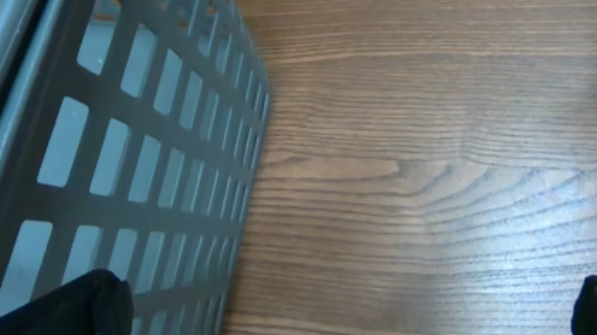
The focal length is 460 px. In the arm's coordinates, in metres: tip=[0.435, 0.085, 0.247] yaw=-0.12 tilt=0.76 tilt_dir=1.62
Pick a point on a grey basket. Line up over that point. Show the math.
Grey basket: at (53, 196)
Where the gripper would land: (392, 279)
Gap right in the image ≈ -0.083 m
Gap up in the image ≈ 0.024 m
Image right, in the arm's axes = (cos(yaw), sin(yaw)) = (cos(-0.12), sin(-0.12)) = (0.993, -0.120)
Image up, in the arm's axes = (-sin(yaw), cos(yaw)) = (0.120, 0.993)
Move = gap right × image right + gap up × image up = -0.083 × (0.993, -0.120) + 0.024 × (0.120, 0.993) = (-0.080, 0.034) m
Target = tip + move = (0.435, 0.085) + (-0.080, 0.034) = (0.355, 0.119) m
Distance to move = √((-0.080)² + 0.034²) = 0.087 m
Lined up to begin with (within 0.02 m)? 0.087 ≥ 0.02, so no
